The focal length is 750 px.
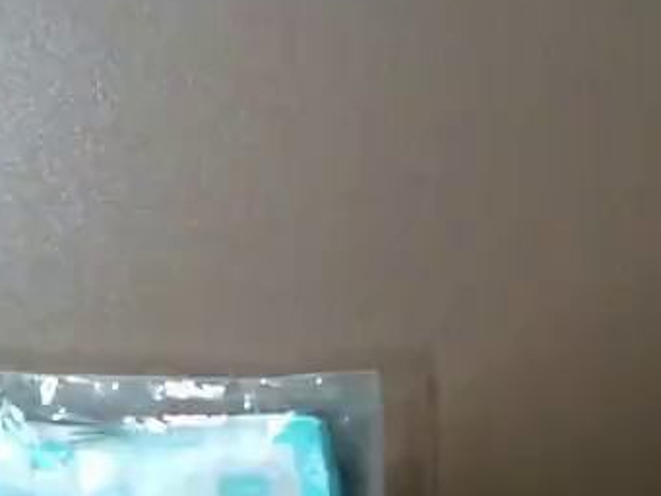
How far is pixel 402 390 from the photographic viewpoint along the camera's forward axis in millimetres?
131

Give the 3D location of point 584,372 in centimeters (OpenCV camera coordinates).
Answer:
(4.1, 2.0, 11.9)

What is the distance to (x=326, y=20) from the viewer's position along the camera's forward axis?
0.381 ft

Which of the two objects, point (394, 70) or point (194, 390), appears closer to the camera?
point (394, 70)

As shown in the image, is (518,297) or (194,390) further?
(194,390)

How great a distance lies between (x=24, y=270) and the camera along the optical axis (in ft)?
0.49

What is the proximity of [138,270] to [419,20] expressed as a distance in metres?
0.07

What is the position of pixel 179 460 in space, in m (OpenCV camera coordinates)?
(-0.031, 0.043, 0.151)

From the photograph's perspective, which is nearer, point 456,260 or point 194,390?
point 456,260

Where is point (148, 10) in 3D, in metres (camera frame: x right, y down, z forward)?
(-0.029, -0.038, 0.125)

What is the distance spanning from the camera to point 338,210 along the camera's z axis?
125 millimetres

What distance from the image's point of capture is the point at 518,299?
11.9 centimetres

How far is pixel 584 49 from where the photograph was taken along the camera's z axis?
0.11 m

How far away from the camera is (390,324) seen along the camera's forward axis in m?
0.13

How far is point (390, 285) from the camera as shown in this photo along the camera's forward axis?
126 mm

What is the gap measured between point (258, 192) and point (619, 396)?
68mm

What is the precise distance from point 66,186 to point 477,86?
76 millimetres

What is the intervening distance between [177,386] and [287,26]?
71 millimetres

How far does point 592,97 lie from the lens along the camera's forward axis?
10.7 cm

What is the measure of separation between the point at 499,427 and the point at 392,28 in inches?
2.67

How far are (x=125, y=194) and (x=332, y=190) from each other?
0.04 m
